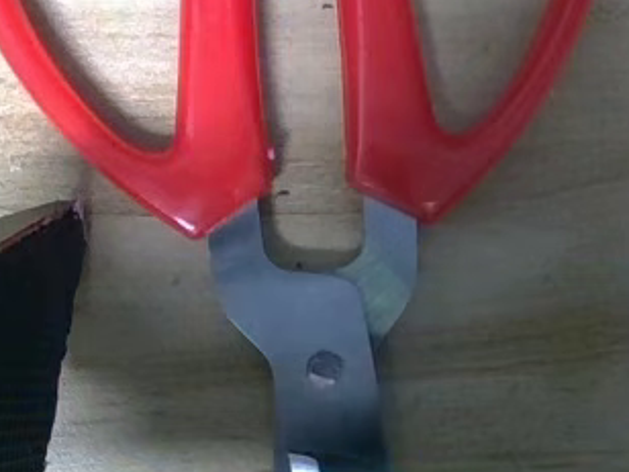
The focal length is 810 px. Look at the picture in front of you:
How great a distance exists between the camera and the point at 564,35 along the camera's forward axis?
0.360 ft

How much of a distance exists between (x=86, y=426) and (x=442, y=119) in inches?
2.41

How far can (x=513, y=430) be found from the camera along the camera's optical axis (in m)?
0.108

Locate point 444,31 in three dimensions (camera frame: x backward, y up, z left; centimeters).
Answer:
(-11.1, 2.9, -1.8)

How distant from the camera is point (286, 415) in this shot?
10.1cm

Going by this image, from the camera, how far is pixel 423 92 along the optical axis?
107mm

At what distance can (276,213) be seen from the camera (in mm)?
107

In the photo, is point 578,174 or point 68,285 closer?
point 68,285

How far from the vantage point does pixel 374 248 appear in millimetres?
105

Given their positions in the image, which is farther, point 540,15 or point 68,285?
point 540,15

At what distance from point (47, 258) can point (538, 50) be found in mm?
70

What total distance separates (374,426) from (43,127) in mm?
58

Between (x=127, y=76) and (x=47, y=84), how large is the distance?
0.44 inches

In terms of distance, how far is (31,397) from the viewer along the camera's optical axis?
8.4 centimetres

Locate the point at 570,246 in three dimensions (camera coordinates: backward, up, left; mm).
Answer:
(-111, -1, -35)

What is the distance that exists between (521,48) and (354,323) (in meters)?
0.046

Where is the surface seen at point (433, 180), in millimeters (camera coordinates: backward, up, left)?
(-106, 7, -15)

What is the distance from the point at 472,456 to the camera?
107mm

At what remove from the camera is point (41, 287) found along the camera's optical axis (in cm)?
8.5

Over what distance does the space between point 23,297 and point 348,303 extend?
0.133ft
